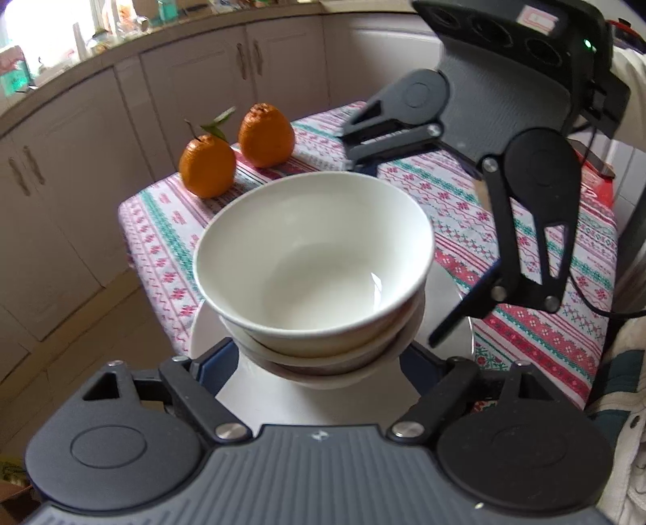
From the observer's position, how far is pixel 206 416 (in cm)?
6.4

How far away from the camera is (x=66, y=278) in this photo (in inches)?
30.60

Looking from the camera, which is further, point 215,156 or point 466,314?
point 215,156

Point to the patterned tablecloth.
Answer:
[525, 259]

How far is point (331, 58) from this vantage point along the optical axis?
106.1cm

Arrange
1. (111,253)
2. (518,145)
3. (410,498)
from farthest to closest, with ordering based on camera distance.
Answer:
(111,253) > (518,145) > (410,498)

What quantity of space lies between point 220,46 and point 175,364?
3.529 ft

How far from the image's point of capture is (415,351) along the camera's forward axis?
12.3 cm

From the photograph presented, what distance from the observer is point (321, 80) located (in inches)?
44.80

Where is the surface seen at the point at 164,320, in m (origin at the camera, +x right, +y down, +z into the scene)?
(-0.146, 0.046, 0.254)

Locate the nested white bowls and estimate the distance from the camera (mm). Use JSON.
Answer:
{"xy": [315, 259], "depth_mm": 168}

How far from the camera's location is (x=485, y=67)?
0.118m

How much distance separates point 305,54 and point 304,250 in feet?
3.980

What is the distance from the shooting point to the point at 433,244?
121mm

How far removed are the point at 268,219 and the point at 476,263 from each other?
0.689 feet

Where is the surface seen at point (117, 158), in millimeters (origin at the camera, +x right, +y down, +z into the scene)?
(-641, -357, 745)

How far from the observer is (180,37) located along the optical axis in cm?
63.9

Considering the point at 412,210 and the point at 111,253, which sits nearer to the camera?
the point at 412,210

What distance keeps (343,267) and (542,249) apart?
0.105m

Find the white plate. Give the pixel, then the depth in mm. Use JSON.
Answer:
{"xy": [307, 400], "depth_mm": 188}
